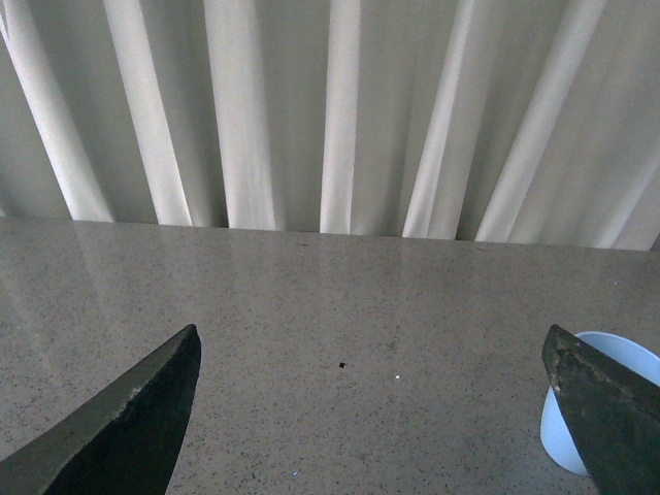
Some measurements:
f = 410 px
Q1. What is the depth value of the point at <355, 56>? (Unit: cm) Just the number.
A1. 50.8

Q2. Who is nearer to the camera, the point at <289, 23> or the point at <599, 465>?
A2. point at <599, 465>

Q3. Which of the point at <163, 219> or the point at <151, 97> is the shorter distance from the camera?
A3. point at <151, 97>

